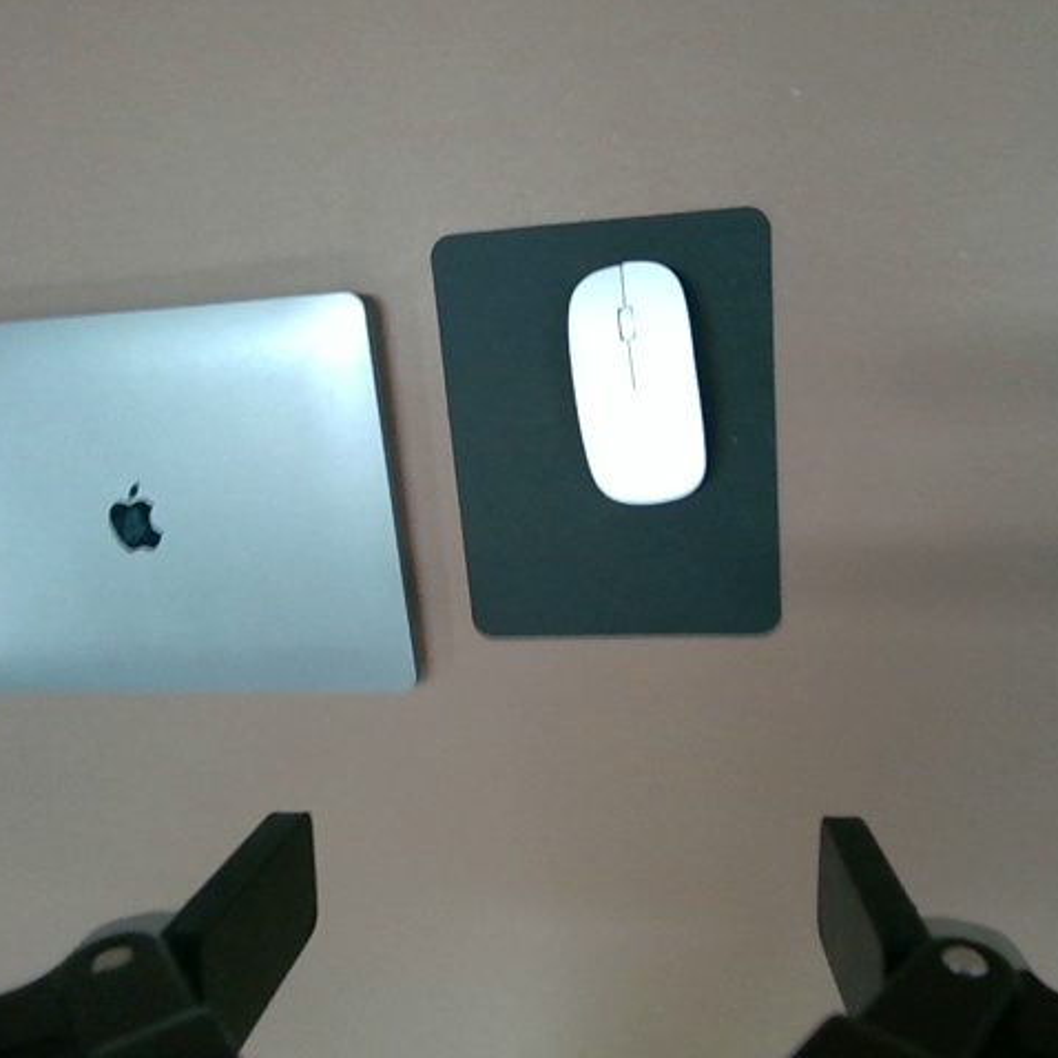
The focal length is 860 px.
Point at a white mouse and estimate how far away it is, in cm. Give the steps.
Position in the image: (629, 326)
Endpoints: (620, 267), (652, 504)
Span in pixels = √((652 − 620)² + (504 − 267)²) = 239 px
True span ≈ 11.2 cm
Depth = focal length × true span ÷ span in pixels = 860 × 11.2 ÷ 239 = 40.3 cm
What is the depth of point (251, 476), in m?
0.453
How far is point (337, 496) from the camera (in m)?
0.449
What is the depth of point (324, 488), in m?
0.449
